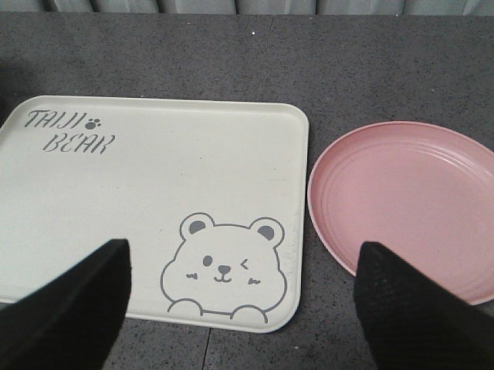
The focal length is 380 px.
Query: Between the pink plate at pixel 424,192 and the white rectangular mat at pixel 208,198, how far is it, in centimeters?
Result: It's about 22.2 centimetres.
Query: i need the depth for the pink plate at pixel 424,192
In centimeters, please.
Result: 38.8 centimetres or so.
